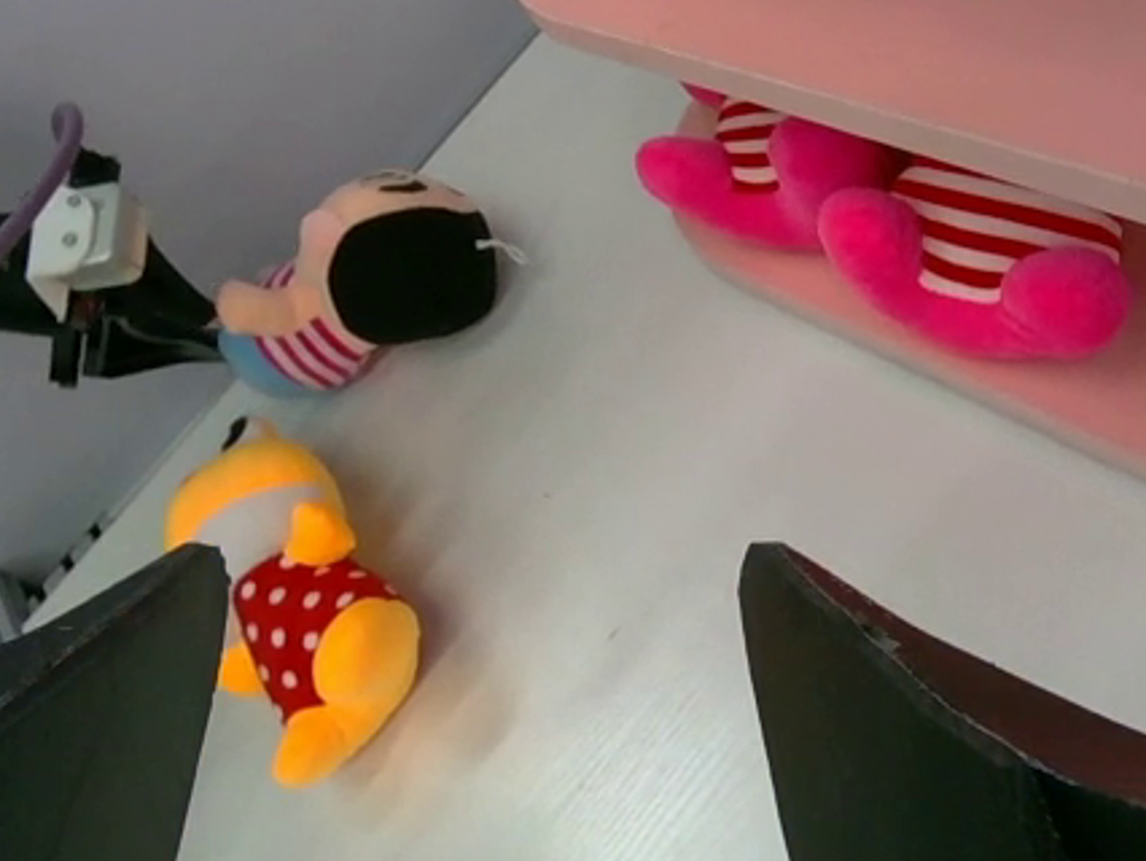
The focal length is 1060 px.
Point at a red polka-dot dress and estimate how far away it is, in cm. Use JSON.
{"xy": [289, 601], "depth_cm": 49.7}
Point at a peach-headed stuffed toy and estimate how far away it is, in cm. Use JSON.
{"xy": [326, 639], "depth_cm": 47.3}
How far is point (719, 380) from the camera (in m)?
0.511
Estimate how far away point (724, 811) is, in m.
0.412
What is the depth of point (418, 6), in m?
0.745
